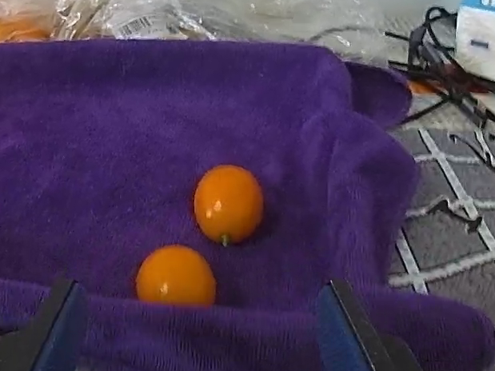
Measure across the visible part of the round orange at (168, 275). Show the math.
Real span ≈ 2.9 cm
Opposite edges: (137, 275), (213, 275)
Span in pixels = 213 - 137 = 76 px
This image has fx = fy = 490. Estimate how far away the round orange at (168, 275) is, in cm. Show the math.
Depth = focal length × real span / span in pixels = 490 × 2.9 / 76 = 18.7 cm
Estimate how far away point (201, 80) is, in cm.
31.9
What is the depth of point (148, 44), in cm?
32.2
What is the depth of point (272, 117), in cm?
29.9
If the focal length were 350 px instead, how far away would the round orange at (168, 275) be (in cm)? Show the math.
Depth = focal length × real span / span in pixels = 350 × 2.9 / 76 = 13.4 cm
